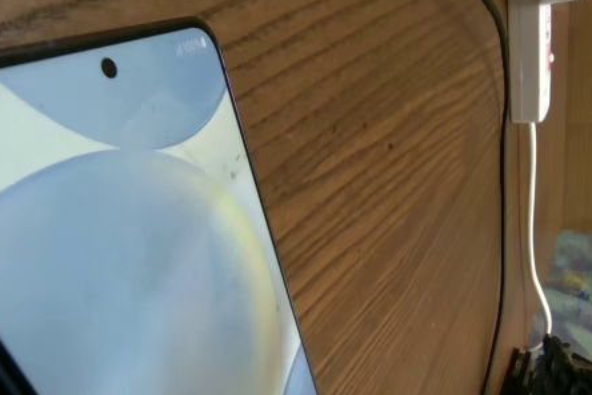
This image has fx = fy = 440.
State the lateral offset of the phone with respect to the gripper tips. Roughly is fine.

Left: 5 centimeters.

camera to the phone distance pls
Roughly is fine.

9 centimeters.

